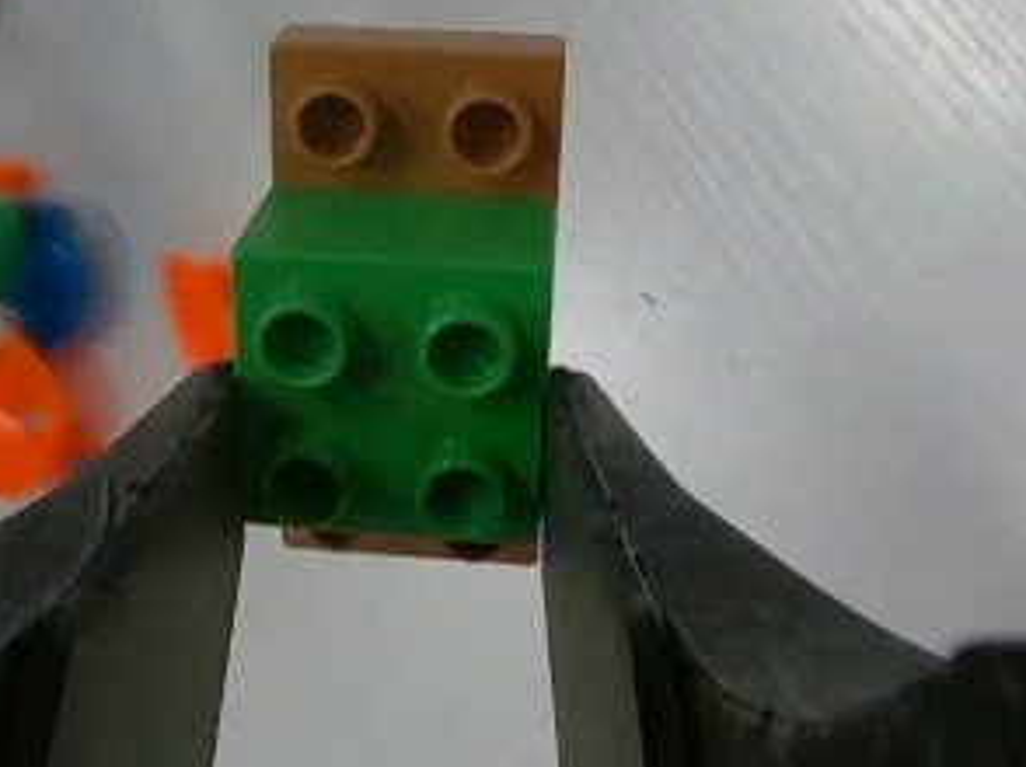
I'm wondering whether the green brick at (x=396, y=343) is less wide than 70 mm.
yep
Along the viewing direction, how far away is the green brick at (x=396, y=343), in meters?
0.134 m
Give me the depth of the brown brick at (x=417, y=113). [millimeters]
145 mm
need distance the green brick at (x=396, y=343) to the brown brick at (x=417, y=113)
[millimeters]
26 mm
